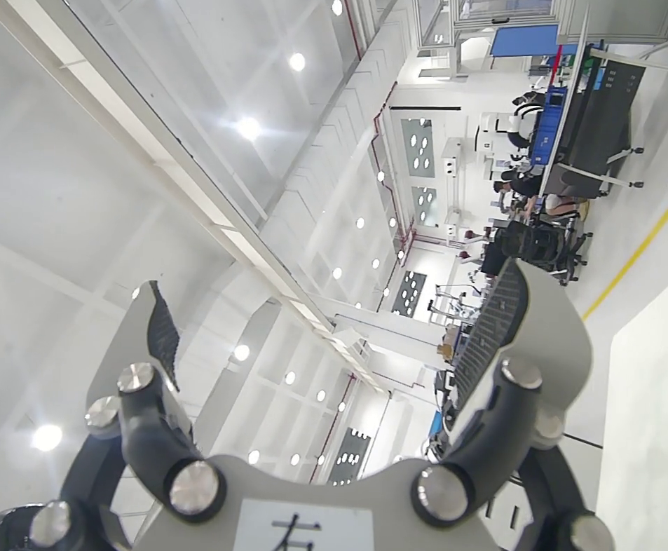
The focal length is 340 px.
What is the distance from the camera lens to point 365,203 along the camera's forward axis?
22.790ft

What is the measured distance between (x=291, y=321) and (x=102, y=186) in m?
3.232

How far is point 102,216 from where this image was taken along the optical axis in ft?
10.875

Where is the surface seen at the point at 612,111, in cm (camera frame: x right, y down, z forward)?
(220.6, -129.1, 258.2)

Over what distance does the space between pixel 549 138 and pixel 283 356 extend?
14.275ft

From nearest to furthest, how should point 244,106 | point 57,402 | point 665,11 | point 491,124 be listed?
point 665,11, point 57,402, point 491,124, point 244,106

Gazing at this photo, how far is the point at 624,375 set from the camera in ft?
2.158

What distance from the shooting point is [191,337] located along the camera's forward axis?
12.970 ft

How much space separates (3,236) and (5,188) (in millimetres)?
428

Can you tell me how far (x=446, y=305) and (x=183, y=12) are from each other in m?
6.344

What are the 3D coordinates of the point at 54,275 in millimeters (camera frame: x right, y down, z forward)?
(-2774, 2, 3046)

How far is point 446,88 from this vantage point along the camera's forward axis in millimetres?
6319

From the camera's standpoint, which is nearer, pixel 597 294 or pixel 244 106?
pixel 597 294

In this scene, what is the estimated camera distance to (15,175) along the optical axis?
2.582 meters

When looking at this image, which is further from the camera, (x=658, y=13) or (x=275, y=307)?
(x=275, y=307)

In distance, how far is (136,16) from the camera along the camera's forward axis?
3100mm

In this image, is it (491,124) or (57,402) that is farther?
(491,124)

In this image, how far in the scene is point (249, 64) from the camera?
4435 millimetres

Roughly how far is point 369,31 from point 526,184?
4.104 metres

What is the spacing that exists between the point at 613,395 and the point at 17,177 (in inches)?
158.58

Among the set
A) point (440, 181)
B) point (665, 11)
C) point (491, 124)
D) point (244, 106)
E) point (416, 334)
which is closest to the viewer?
point (665, 11)

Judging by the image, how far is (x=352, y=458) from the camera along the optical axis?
22.028ft

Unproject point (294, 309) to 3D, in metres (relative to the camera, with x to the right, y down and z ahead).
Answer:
(-0.553, 0.519, 5.271)
